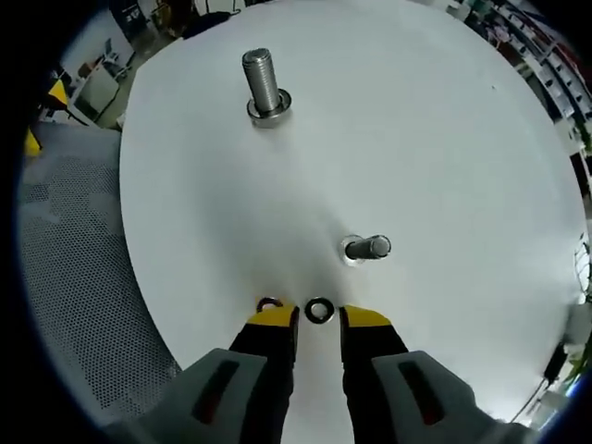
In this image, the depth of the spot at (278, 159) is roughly 14.7cm.
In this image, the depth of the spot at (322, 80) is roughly 16.3cm.
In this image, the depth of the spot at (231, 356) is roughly 5.5cm.
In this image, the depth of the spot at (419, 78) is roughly 16.8cm.
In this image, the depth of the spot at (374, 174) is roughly 14.4cm.
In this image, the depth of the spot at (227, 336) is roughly 12.3cm.
